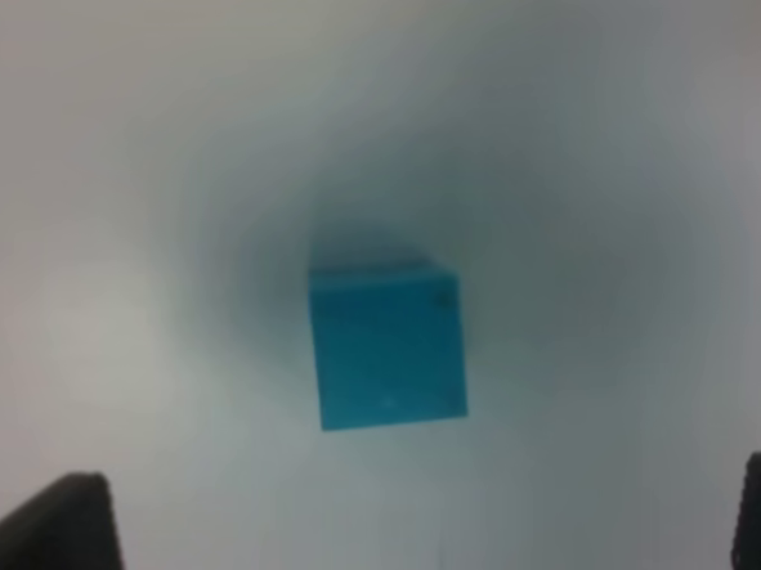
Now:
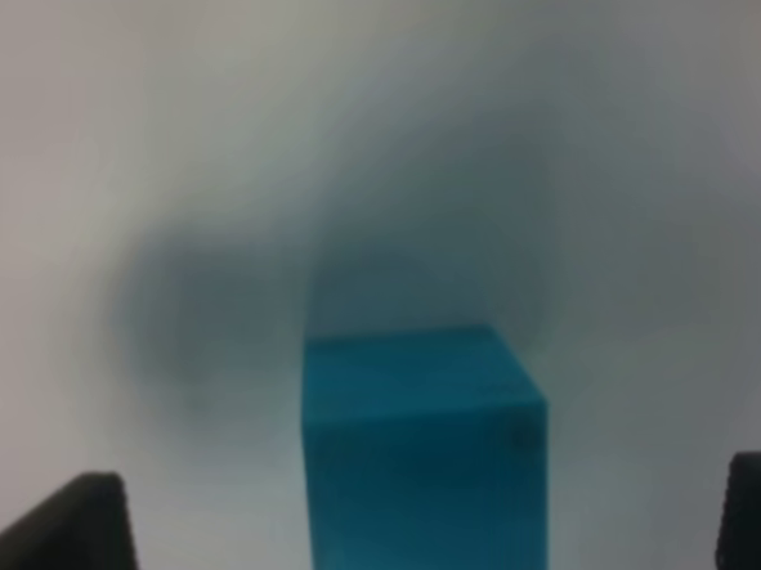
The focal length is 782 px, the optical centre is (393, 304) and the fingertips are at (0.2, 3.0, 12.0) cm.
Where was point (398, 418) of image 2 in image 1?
[367, 288]
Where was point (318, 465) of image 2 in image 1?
[320, 317]
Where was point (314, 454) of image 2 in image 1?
[318, 311]
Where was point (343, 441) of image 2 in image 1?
[334, 302]
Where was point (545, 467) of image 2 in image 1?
[458, 321]
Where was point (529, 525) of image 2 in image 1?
[450, 359]
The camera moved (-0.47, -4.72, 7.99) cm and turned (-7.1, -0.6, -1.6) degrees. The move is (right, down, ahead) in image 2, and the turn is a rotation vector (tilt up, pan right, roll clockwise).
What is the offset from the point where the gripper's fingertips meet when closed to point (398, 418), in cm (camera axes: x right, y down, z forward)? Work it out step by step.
Same point in image 1: (367, 288)
Lens distortion: small
With the camera's turn undone = (367, 288) rotated by (7.1, 0.6, 1.6) degrees = (377, 190)
Shift in y = 190 - 418 = -228 px
Pixels from centre = 190 - 304 = -114 px
Depth = (focal length * move down - pixels from centre * move ahead) / shift = (782 * (-4.72) - (-114) * 7.99) / (-228) = (-3691.04 - (-910.86)) / (-228) = -2780.18 / (-228) = 12.2 cm
Right of the camera = (x - centre x) * depth / focal length = (398 - 393) * 12.2 / 782 = 0.1 cm
Down from the camera = (y - centre y) * depth / focal length = (418 - 304) * 12.2 / 782 = 1.8 cm
Offset = (right, down, depth) - fingertips = (0.1, 1.8, 12.2) - (0.2, 3.0, 12.0) = (-0.1, -1.2, 0.2) cm
Is that point where the fingertips would close? maybe
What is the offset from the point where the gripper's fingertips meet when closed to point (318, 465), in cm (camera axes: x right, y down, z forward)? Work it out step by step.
Same point in image 1: (320, 317)
Lens distortion: small
With the camera's turn undone = (320, 317) rotated by (7.1, 0.6, 1.6) degrees = (329, 218)
Shift in y = 218 - 465 = -247 px
Pixels from centre = 218 - 304 = -86 px
Depth = (focal length * move down - pixels from centre * move ahead) / shift = (782 * (-4.72) - (-86) * 7.99) / (-247) = (-3691.04 - (-687.14)) / (-247) = -3003.9 / (-247) = 12.2 cm
Right of the camera = (x - centre x) * depth / focal length = (318 - 393) * 12.2 / 782 = -1.2 cm
Down from the camera = (y - centre y) * depth / focal length = (465 - 304) * 12.2 / 782 = 2.5 cm
Offset = (right, down, depth) - fingertips = (-1.2, 2.5, 12.2) - (0.2, 3.0, 12.0) = (-1.4, -0.5, 0.2) cm
Is that point where the fingertips would close? yes
